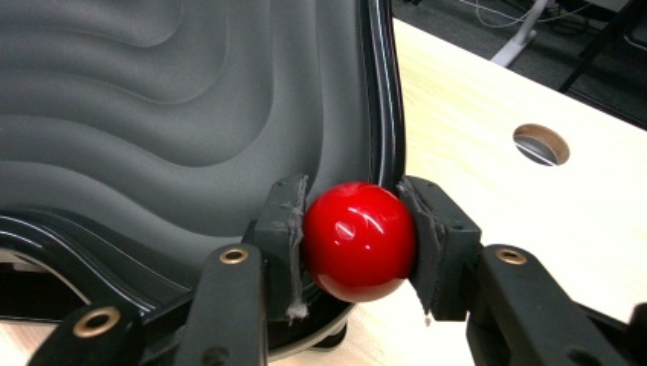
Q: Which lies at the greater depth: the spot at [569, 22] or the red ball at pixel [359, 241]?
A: spot at [569, 22]
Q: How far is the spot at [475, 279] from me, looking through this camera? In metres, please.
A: 0.072
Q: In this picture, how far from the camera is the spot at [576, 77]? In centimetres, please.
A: 98.2
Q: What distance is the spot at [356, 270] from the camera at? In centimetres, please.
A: 8.2
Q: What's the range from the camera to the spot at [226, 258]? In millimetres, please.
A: 69
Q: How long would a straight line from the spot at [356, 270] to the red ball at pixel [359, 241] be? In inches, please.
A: 0.3
